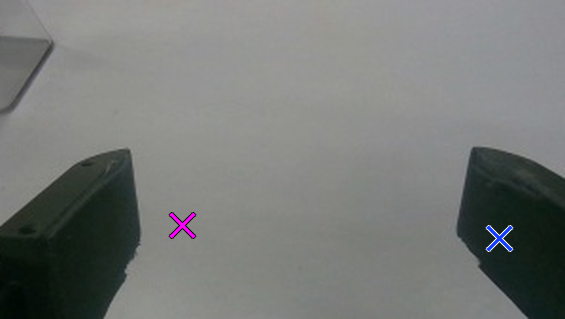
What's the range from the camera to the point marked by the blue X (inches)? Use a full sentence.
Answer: As far as I can tell, the point marked by the blue X is 3.3 inches from the camera.
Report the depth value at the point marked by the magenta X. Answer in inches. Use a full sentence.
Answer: The range from the camera to the point marked by the magenta X is 6.9 inches.
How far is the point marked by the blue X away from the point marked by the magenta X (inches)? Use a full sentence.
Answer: Going straight from the point marked by the blue X to the point marked by the magenta X covers 5.0 inches.
